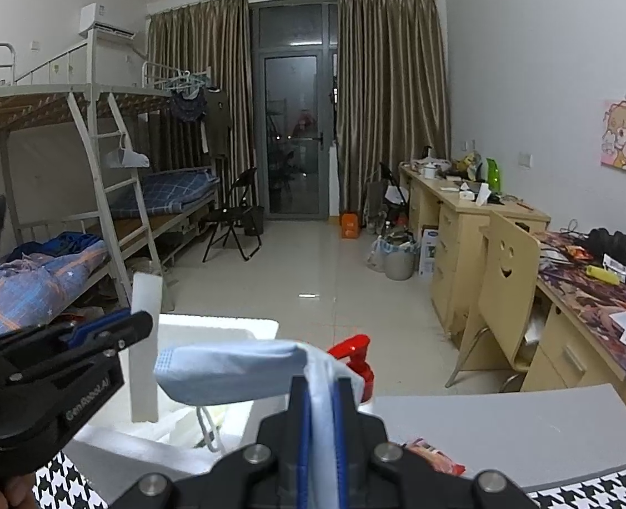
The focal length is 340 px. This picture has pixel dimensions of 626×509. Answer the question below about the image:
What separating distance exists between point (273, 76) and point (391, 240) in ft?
7.763

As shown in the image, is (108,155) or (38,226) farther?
(38,226)

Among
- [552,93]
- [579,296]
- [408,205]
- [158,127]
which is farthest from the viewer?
[158,127]

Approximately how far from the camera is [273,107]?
11.677 ft

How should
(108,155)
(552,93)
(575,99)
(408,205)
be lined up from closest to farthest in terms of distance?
(575,99), (552,93), (108,155), (408,205)

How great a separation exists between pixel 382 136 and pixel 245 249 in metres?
1.822

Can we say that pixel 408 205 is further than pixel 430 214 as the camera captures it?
Yes

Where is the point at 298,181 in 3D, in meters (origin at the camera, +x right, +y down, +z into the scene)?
(-0.171, -0.830, 3.838)

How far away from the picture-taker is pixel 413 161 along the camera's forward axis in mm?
3049

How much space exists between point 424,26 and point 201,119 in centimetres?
248.5

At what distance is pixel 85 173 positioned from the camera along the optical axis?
2540 mm

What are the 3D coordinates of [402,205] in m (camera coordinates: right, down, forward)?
(0.784, -0.443, 2.913)

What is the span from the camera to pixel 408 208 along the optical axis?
113.48 inches

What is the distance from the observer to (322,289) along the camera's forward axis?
7.681ft

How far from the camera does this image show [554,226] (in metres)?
1.478

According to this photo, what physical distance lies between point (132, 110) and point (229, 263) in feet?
6.005

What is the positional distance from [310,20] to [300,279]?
2882 mm

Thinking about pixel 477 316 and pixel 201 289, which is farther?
pixel 201 289

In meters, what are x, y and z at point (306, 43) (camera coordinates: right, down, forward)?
(-0.084, -2.356, 3.263)

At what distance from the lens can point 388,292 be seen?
230.0 centimetres

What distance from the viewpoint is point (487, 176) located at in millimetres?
2277

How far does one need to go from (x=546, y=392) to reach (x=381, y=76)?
3465mm

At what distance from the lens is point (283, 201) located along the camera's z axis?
393.9cm
